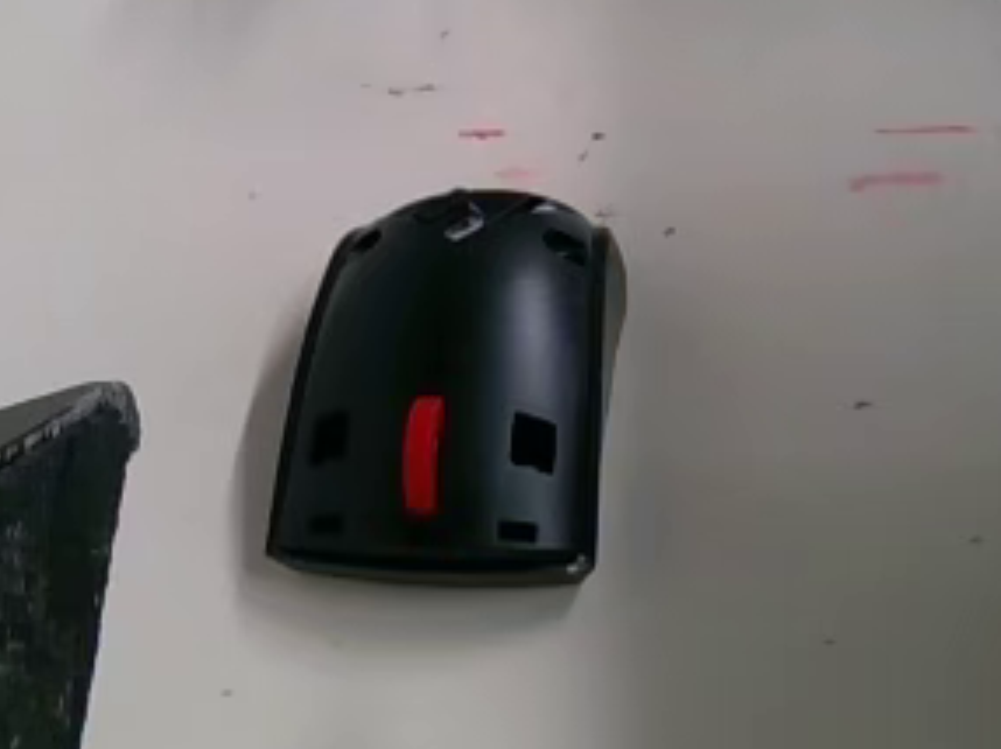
need width of the mouse at (453, 372)
(A) 5.7 centimetres
(B) 8.0 centimetres
(C) 2.9 centimetres
(D) 4.1 centimetres
=> (A) 5.7 centimetres
